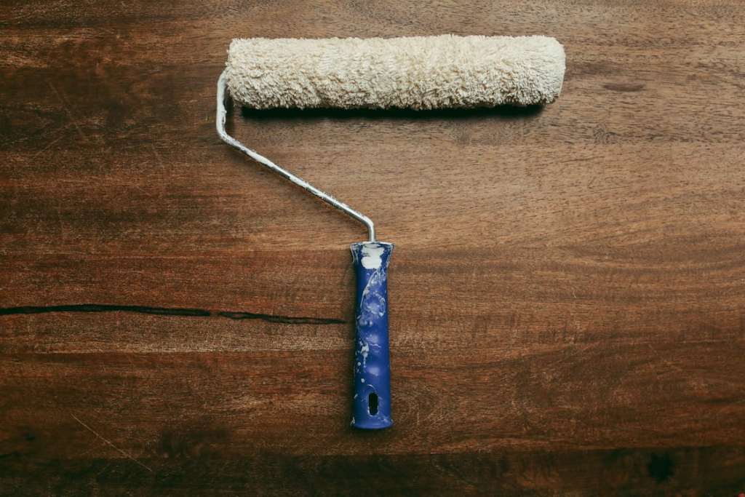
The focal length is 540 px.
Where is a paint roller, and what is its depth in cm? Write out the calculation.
Location: (383, 89)
Opposite edges: (353, 426), (404, 38)
Span in pixels = sqrt((404 - 353)**2 + (426 - 38)**2) = 391 px
Actual span ~ 27.4 cm
Depth = focal length * actual span / span in pixels = 540 * 27.4 / 391 = 37.8 cm
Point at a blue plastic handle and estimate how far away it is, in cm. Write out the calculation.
Location: (371, 337)
Opposite edges: (371, 429), (372, 241)
Span in pixels = sqrt((372 - 371)**2 + (429 - 241)**2) = 188 px
Actual span ~ 13.1 cm
Depth = focal length * actual span / span in pixels = 540 * 13.1 / 188 = 37.6 cm
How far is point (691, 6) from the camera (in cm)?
41.1
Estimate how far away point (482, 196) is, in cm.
40.4
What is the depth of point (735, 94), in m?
0.411
